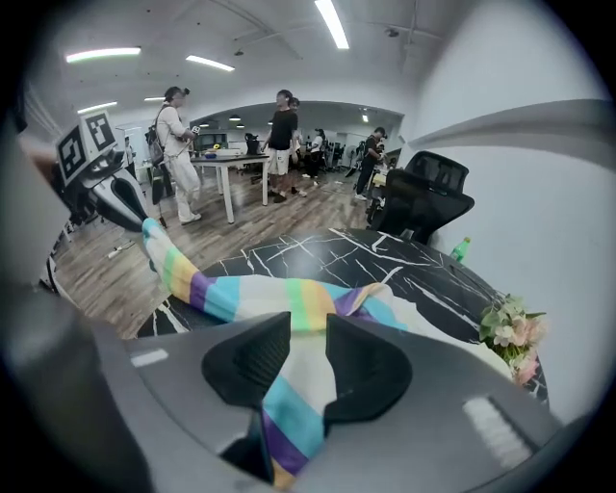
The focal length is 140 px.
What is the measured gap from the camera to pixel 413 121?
200.1 cm

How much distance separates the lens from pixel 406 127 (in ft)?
7.733

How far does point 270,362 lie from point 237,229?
5.715ft

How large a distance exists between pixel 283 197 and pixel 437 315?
2511 mm

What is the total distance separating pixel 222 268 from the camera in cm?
22.6

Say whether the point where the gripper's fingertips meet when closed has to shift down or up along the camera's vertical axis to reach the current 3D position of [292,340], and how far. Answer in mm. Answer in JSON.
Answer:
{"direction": "down", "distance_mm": 59}

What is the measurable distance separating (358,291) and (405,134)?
12.714 feet

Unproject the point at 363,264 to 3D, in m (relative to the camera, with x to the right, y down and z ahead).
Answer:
(0.102, 0.045, 0.276)

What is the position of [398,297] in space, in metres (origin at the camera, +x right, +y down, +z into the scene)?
(0.147, 0.094, 0.216)

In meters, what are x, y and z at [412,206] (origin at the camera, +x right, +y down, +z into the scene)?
(0.595, -0.207, 0.748)

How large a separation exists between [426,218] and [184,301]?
1091 millimetres

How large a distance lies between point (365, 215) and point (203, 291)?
2.532 m

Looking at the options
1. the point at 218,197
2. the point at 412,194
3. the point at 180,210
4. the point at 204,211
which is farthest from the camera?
the point at 218,197

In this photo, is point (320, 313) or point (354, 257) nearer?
point (320, 313)

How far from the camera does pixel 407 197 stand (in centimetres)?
72.2

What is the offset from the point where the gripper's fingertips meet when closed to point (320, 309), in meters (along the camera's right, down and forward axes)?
(0.017, 0.029, 0.059)

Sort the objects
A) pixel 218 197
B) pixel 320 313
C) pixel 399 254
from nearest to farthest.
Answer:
pixel 320 313 → pixel 399 254 → pixel 218 197

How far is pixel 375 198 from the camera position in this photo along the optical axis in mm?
1120

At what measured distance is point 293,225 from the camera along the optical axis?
1.803m

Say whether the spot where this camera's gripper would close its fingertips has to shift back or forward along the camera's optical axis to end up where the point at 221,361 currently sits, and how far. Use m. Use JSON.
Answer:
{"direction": "back", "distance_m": 0.063}

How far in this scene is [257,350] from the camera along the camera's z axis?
6.3 centimetres

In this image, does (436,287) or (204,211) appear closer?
(436,287)

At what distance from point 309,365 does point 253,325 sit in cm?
10.5

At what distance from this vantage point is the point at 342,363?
0.079 m

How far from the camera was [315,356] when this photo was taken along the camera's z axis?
134 millimetres

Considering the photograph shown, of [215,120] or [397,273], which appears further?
[215,120]

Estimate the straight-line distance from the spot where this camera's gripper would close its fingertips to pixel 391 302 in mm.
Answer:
163
